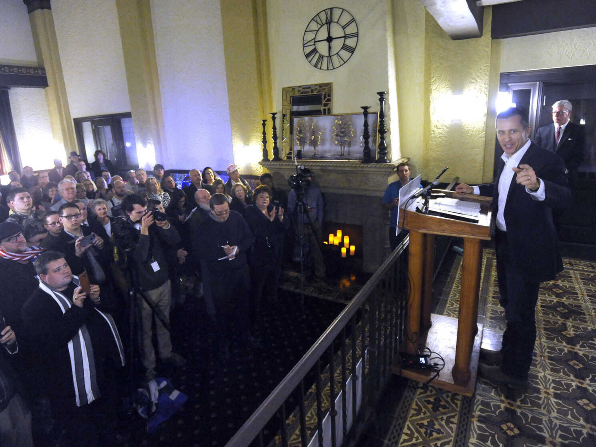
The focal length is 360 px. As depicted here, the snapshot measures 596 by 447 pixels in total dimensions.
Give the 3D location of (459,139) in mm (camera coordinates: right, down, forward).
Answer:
(2234, -1157, 4954)

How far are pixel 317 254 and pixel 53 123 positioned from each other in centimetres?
834

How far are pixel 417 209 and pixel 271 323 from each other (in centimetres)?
239

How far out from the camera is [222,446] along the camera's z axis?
239 cm

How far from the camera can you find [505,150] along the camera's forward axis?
6.45 feet

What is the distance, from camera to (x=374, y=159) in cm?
507

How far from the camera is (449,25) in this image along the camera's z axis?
4.04 meters

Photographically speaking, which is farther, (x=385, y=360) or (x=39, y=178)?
(x=39, y=178)

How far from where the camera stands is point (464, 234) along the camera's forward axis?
6.16ft

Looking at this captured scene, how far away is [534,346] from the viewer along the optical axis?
98.8 inches

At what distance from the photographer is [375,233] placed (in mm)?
5326

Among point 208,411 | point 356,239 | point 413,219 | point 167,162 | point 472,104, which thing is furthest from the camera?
point 167,162

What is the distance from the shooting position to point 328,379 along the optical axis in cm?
295

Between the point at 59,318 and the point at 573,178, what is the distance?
5396mm

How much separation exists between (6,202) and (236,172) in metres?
3.06

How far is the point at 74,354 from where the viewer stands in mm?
2205

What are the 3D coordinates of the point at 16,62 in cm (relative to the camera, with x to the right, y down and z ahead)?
(-672, -384, 868)

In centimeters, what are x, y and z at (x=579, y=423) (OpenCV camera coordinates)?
(157, 111, 199)

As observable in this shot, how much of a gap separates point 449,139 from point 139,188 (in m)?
4.52

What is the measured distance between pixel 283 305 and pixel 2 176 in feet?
27.0

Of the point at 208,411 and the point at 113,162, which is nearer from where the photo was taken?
the point at 208,411

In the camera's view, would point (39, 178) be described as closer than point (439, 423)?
No

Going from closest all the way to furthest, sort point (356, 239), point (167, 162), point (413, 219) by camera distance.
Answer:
point (413, 219), point (356, 239), point (167, 162)
